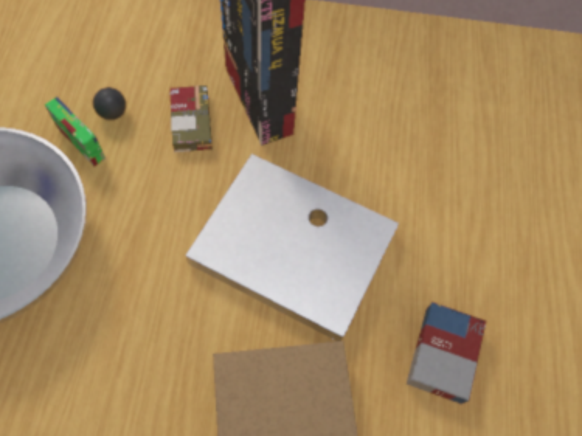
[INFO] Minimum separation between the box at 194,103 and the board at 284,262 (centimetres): 4
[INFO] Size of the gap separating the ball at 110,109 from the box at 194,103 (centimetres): 4
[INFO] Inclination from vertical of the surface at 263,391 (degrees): 90
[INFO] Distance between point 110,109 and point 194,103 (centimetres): 7
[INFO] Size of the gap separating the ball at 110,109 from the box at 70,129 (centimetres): 2
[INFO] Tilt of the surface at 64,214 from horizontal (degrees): 35
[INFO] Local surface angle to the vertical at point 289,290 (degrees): 90
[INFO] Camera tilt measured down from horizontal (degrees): 64
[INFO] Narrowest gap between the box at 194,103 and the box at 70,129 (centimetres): 6
